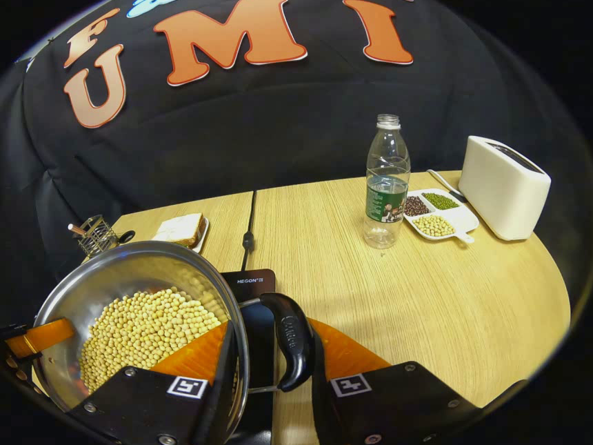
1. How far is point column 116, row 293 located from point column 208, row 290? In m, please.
approx. 0.136 meters
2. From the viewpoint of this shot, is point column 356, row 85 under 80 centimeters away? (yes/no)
yes
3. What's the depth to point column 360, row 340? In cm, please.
approx. 21.1 centimeters
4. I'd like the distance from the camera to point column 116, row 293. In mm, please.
approx. 177 millimeters
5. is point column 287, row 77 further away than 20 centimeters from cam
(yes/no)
yes
